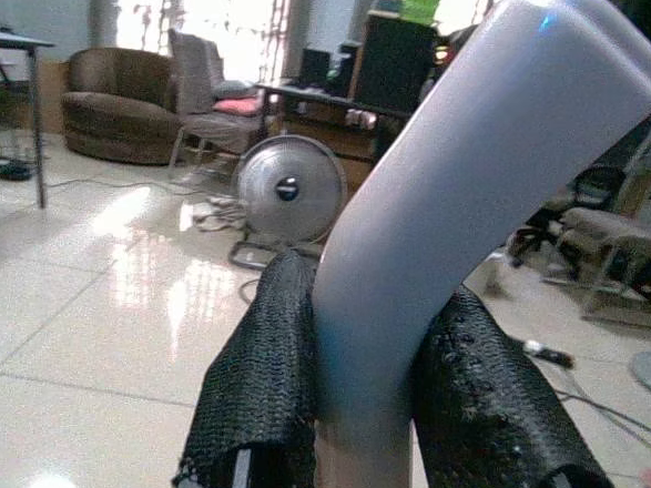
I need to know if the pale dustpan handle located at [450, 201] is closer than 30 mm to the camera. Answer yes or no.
No
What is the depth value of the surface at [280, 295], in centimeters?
7.7 cm
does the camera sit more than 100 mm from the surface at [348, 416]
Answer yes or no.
No
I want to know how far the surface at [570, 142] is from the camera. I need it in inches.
2.5 in
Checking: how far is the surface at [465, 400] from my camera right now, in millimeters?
61 mm
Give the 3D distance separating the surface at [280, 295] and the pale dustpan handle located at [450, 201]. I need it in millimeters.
33 mm
